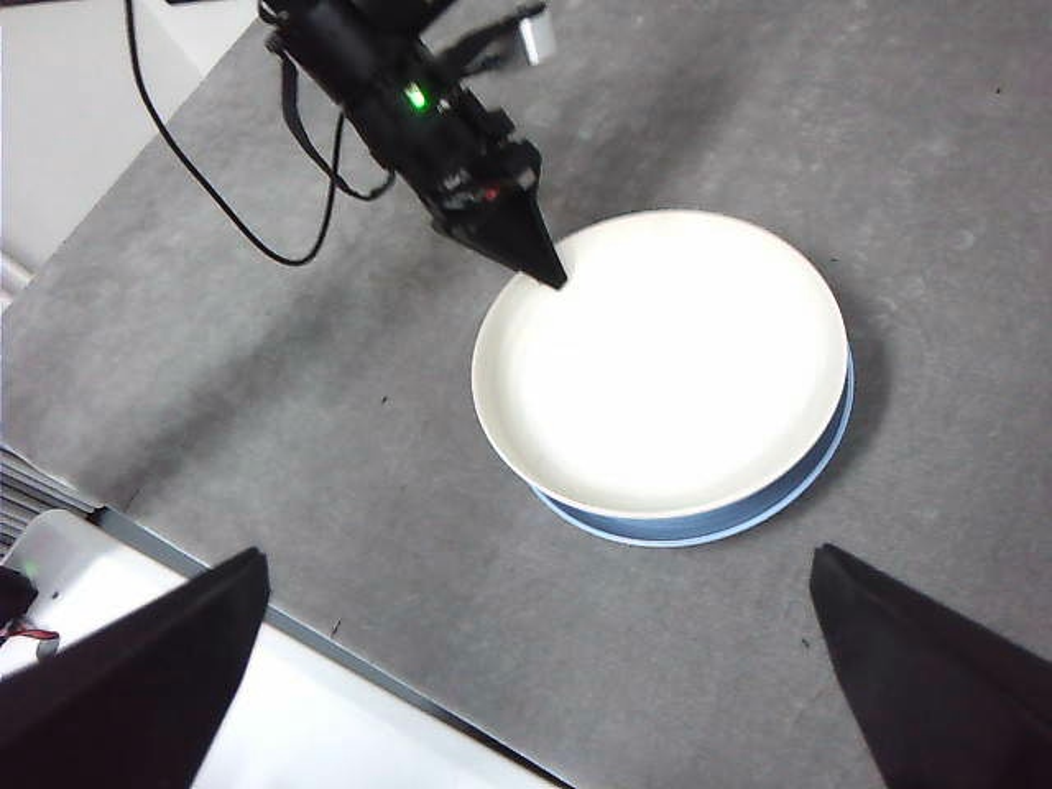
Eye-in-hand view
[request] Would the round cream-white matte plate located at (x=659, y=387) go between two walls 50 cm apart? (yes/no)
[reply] Yes.
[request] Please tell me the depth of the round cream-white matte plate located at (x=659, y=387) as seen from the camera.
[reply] Approximately 43.2 cm.
